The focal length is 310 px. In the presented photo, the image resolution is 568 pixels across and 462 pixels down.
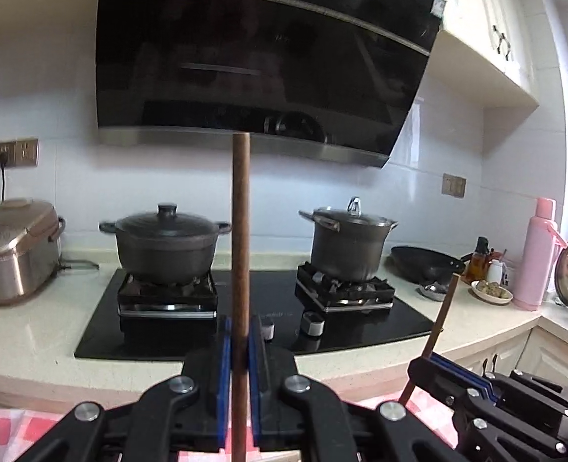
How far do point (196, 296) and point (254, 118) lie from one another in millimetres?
494

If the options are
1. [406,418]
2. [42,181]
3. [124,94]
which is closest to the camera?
[406,418]

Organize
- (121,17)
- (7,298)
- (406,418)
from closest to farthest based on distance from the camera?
1. (406,418)
2. (7,298)
3. (121,17)

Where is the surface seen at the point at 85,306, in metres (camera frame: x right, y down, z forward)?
(-0.441, 0.166, 0.569)

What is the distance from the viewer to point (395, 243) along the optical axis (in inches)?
48.33

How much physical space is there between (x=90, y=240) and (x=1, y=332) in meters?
0.493

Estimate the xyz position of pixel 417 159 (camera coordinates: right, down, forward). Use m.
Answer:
(0.565, -0.301, 1.182)

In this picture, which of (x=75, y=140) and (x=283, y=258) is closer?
(x=75, y=140)

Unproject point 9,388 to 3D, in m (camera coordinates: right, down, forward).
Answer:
(-0.431, 0.251, 0.292)

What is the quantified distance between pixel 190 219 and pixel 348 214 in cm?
38.0

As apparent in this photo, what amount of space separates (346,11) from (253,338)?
82.0 centimetres

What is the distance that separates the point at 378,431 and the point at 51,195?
3.421 feet

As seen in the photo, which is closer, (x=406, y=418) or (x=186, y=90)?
(x=406, y=418)

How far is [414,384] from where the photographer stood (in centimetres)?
17.0

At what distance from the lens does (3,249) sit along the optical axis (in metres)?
0.439

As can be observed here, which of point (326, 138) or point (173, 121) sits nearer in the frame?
point (173, 121)

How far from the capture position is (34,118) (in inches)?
27.02

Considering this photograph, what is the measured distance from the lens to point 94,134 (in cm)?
77.8

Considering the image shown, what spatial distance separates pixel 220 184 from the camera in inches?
37.28

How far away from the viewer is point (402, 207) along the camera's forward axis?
1203 mm

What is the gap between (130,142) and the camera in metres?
0.760

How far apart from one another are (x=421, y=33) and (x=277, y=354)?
954 mm

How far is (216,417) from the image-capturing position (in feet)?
0.225
